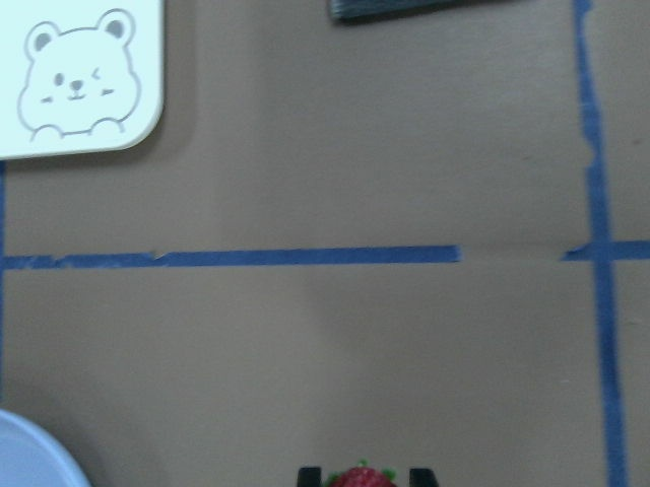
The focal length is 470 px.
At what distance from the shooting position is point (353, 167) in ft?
0.919

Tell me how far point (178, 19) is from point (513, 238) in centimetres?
25.6

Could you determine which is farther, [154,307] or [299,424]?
[154,307]

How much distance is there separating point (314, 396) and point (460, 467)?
0.292ft

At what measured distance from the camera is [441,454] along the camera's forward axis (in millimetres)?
259

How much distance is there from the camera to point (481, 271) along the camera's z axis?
0.852 ft

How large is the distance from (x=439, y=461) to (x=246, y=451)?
114 millimetres

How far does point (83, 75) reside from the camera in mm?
322

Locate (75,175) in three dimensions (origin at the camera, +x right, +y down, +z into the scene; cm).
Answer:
(-17.4, -4.7, 32.5)

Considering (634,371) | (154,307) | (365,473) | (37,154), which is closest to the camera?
(365,473)

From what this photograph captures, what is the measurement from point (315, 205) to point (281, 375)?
105mm

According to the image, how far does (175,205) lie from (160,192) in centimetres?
1.4

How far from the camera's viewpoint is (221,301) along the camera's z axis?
0.966 feet

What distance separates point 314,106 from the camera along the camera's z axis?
28.8 centimetres

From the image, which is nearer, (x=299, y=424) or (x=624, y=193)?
(x=624, y=193)

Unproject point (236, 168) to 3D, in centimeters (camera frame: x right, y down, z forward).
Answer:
(-5.7, -4.6, 29.8)

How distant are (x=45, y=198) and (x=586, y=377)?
35.9 centimetres

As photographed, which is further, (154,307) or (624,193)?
(154,307)

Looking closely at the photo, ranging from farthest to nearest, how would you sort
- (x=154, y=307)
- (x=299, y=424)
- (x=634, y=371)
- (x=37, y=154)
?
(x=37, y=154)
(x=154, y=307)
(x=299, y=424)
(x=634, y=371)

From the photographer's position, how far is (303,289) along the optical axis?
28.3 centimetres

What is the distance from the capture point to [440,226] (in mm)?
267

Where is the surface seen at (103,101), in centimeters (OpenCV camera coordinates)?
(-15.0, -9.5, 31.6)

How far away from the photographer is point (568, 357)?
0.810ft
